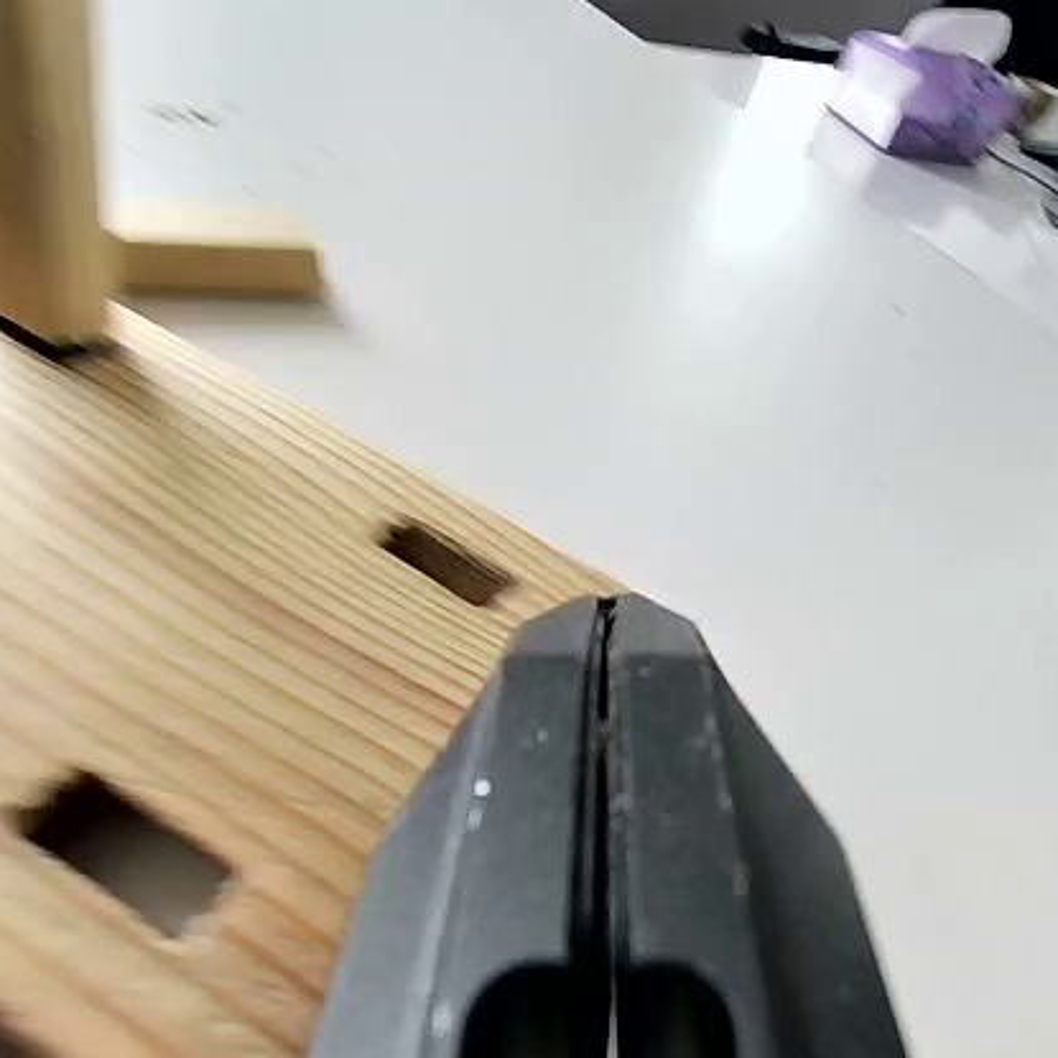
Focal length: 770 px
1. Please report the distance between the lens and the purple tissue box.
60.7 cm.
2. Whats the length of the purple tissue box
14.2 cm.
